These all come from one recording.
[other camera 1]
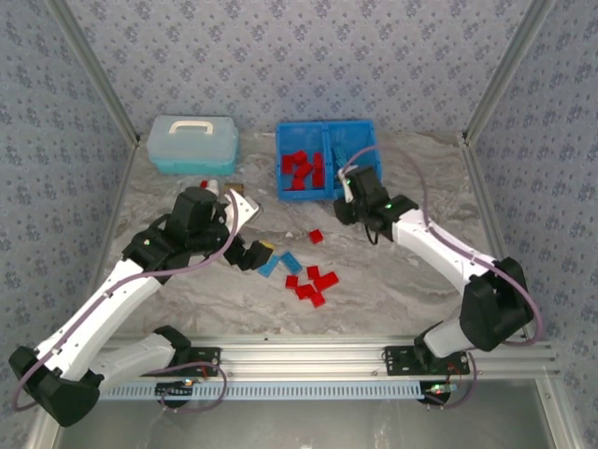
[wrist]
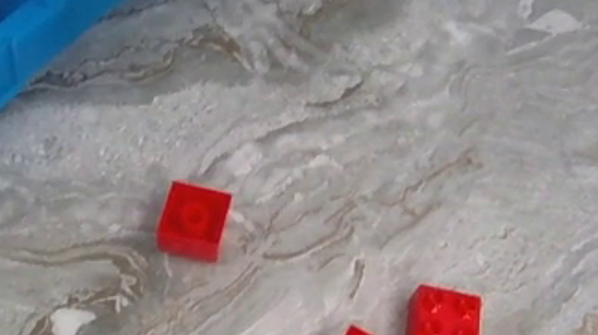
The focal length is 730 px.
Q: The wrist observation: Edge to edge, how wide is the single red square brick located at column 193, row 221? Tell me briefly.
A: I'd estimate 3.2 cm.
